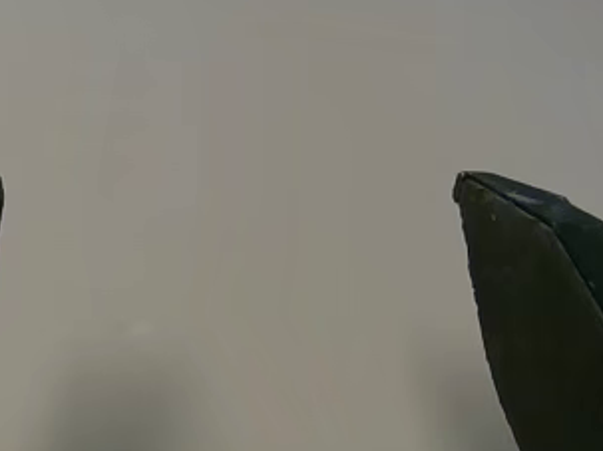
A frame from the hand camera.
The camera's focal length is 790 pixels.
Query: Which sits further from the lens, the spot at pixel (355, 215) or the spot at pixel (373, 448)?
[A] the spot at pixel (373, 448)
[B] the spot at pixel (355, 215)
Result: [B]
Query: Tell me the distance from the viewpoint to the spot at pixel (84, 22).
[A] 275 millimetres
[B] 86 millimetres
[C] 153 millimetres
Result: [A]
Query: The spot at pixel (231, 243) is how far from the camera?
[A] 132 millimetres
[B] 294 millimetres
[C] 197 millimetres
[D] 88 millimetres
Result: [C]
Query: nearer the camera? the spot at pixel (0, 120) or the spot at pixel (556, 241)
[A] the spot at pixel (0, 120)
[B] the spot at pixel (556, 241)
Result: [B]
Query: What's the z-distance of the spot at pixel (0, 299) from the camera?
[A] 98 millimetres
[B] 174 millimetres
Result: [B]
